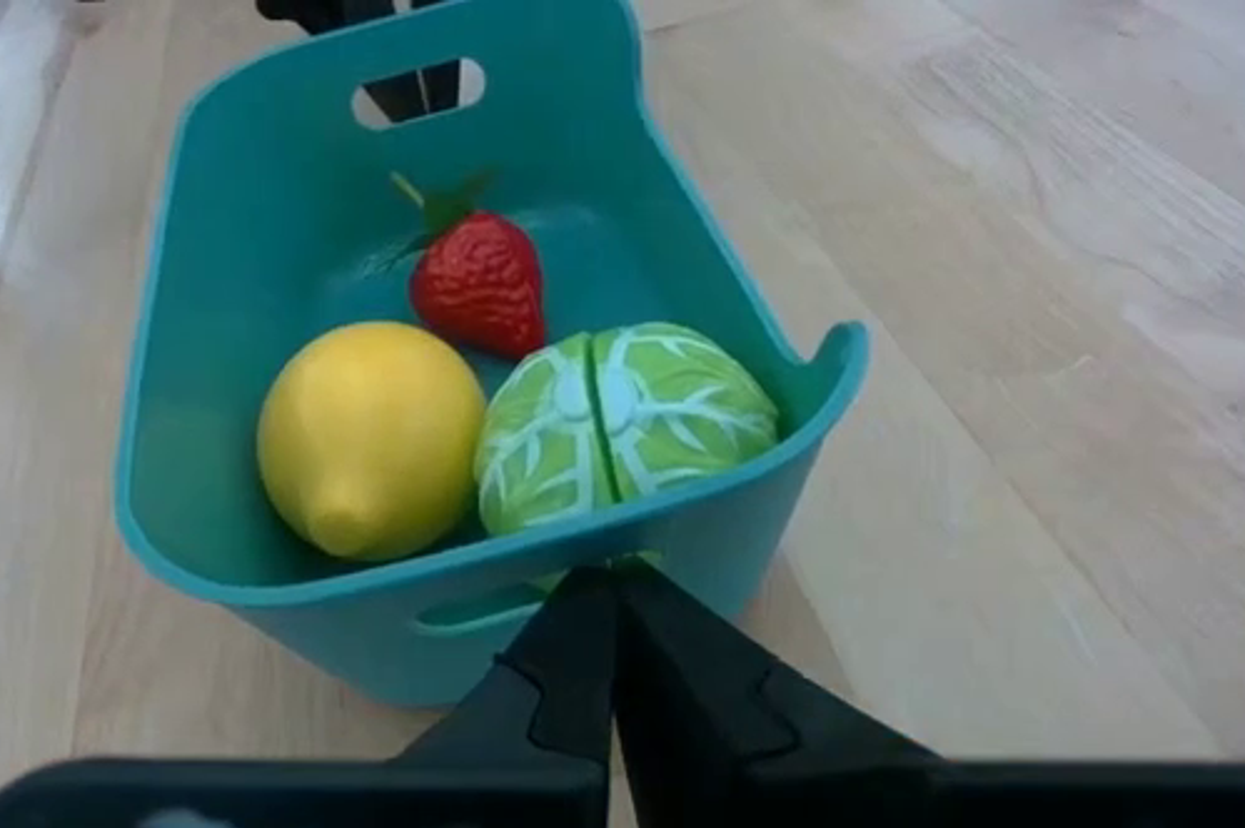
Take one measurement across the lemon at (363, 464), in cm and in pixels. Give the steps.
Actual span ≈ 4.4 cm
Edge pixels: (351, 556), (384, 322)
Span in pixels = √((384 − 351)² + (556 − 322)²) = 236 px
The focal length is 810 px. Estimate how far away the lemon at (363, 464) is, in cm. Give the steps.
Depth = focal length × actual span ÷ span in pixels = 810 × 4.4 ÷ 236 = 15.1 cm
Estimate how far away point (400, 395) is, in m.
0.140
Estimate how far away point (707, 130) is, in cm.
24.8
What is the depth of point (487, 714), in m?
0.063
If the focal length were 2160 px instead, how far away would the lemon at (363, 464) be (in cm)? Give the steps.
Depth = focal length × actual span ÷ span in pixels = 2160 × 4.4 ÷ 236 = 40.3 cm
